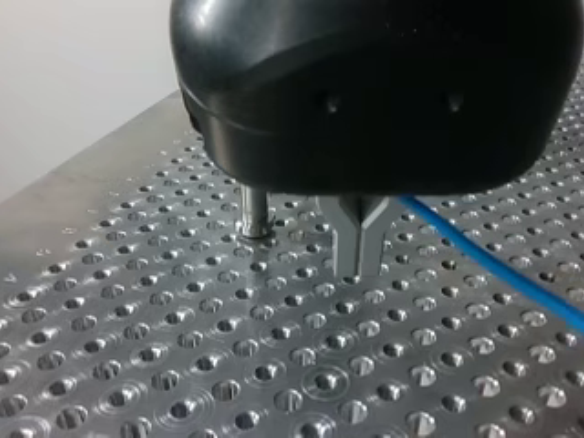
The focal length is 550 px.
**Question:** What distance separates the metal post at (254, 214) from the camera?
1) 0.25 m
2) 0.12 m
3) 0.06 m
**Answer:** 1

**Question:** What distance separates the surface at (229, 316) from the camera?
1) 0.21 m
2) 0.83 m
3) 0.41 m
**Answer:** 1

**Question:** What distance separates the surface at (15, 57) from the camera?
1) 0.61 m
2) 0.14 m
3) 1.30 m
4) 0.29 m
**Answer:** 3

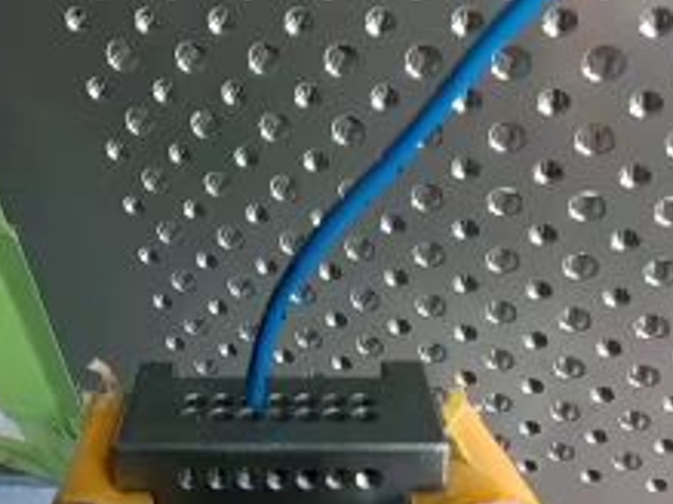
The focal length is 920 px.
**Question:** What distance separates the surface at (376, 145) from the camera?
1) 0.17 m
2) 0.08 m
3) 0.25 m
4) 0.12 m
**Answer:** 3

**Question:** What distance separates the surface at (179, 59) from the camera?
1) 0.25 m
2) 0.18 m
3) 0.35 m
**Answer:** 1

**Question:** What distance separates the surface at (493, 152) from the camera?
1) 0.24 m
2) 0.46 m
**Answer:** 1

